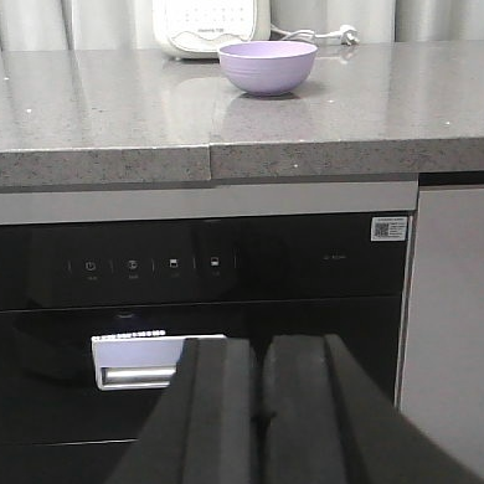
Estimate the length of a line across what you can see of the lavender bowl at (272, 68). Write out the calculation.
Actual size ≈ 11.8 cm
Edge pixels: (221, 68), (312, 68)
Size in pixels = 312 - 221 = 91 px
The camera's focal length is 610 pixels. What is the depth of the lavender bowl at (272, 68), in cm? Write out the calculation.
Distance from the camera = focal length · actual size / size in pixels = 610 · 11.8 / 91 = 79.1 cm
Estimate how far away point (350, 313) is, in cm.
73.0
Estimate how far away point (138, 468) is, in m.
0.078
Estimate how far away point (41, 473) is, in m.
0.824
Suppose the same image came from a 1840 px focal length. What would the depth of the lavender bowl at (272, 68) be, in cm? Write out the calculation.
Distance from the camera = focal length · actual size / size in pixels = 1840 · 11.8 / 91 = 238.6 cm
